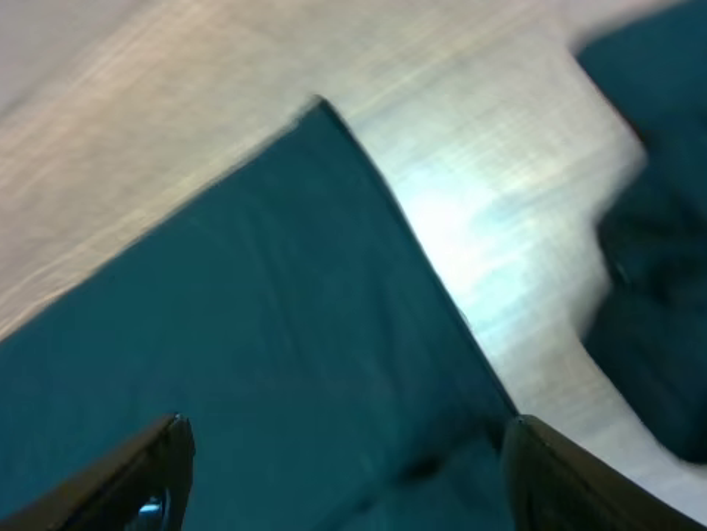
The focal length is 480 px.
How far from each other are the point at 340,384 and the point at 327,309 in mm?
43

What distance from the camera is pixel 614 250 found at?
0.731ft

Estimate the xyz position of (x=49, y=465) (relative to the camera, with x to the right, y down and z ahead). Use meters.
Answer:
(-0.208, 0.137, 0.322)

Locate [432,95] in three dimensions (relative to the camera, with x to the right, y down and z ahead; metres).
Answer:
(0.045, -0.097, 0.272)

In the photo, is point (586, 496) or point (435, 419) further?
point (435, 419)

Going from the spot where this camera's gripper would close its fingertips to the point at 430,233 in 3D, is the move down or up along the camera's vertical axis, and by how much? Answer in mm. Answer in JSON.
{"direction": "up", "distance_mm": 52}

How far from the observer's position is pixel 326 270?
28.0 centimetres

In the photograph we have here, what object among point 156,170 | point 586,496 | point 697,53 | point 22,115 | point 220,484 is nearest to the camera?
point 586,496

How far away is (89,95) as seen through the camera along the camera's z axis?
34.0cm

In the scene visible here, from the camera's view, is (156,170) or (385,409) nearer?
(385,409)

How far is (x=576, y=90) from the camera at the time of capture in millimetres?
251

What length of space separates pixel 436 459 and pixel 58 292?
0.277 metres

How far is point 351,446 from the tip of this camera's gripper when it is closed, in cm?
18.4

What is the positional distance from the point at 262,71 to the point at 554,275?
0.700ft

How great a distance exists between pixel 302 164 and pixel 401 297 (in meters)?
0.100

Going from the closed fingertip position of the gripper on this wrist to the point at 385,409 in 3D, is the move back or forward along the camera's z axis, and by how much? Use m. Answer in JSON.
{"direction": "forward", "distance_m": 0.169}

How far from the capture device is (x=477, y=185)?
0.261 meters

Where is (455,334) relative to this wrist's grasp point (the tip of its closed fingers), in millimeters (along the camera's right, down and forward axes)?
(56, 2, 162)

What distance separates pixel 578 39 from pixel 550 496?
253 millimetres

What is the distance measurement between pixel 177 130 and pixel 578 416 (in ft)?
0.962

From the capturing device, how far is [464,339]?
0.838ft

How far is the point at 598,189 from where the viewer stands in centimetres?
24.4

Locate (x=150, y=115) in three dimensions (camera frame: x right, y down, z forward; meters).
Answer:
(-0.139, -0.102, 0.323)

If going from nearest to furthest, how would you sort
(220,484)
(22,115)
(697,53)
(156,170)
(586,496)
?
(586,496) < (697,53) < (220,484) < (156,170) < (22,115)

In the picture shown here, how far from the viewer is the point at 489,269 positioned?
0.255 meters

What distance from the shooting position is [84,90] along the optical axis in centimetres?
34.2
